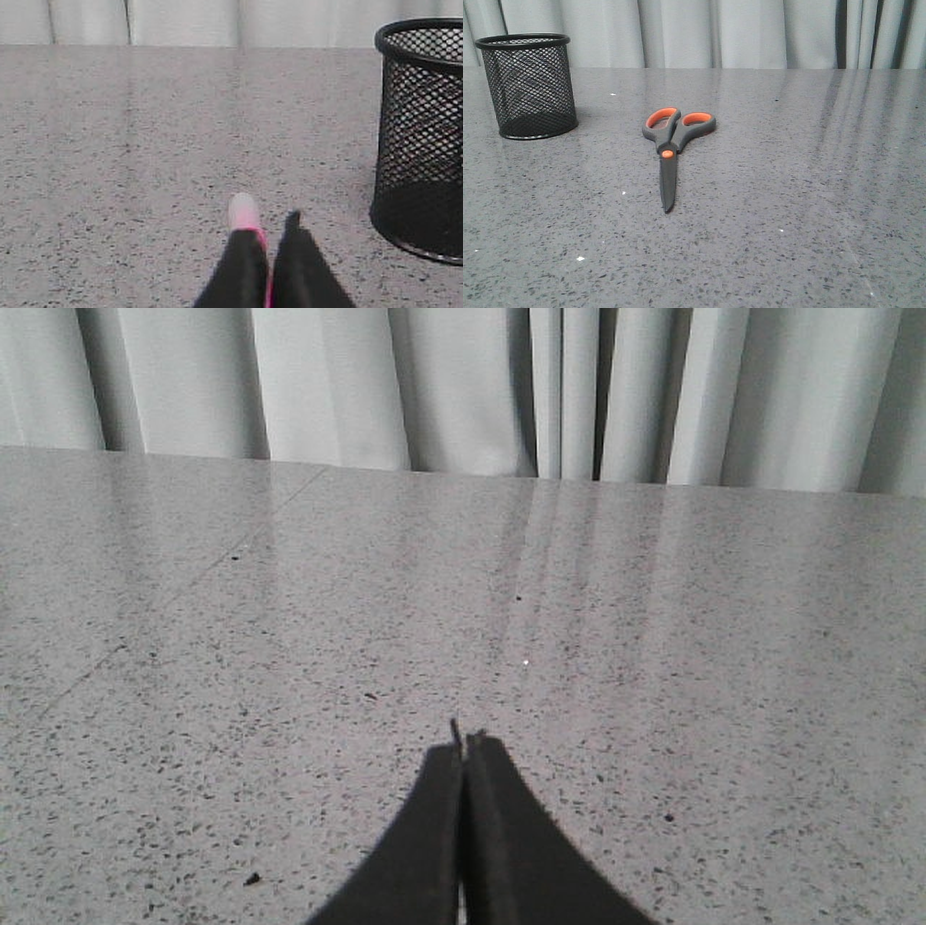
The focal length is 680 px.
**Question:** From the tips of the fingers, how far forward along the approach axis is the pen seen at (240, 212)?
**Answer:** about 19.3 centimetres

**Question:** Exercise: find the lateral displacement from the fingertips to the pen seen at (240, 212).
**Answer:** 1.2 centimetres left

